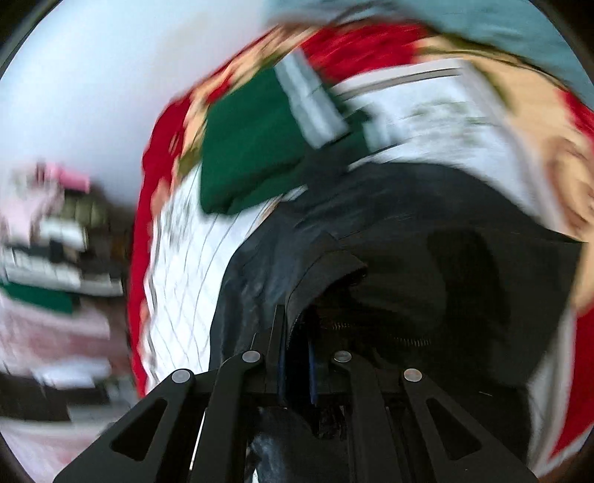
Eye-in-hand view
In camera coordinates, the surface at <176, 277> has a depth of 40.7 centimeters.
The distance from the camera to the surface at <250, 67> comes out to 50.5 centimeters.
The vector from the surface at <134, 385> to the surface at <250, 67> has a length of 201.1 centimeters.
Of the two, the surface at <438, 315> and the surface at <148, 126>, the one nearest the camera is the surface at <438, 315>.
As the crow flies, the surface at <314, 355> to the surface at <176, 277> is 41.0 centimeters.
